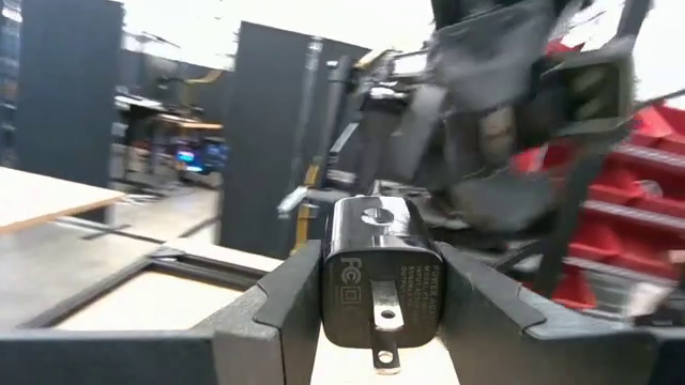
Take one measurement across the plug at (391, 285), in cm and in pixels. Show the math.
True span: about 3.2 cm
Edge pixels: (321, 282), (443, 288)
Span in the image = sqrt((443 - 321)^2 + (288 - 282)^2) = 122 px
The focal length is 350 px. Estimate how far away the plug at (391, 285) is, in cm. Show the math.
Distance = focal length * true span / span in the image = 350 * 3.2 / 122 = 9.2 cm
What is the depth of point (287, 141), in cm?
252.7
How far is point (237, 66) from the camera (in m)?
2.408
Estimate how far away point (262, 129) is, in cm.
251.0
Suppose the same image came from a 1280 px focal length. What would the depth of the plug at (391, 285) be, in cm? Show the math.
Distance = focal length * true span / span in the image = 1280 * 3.2 / 122 = 33.6 cm
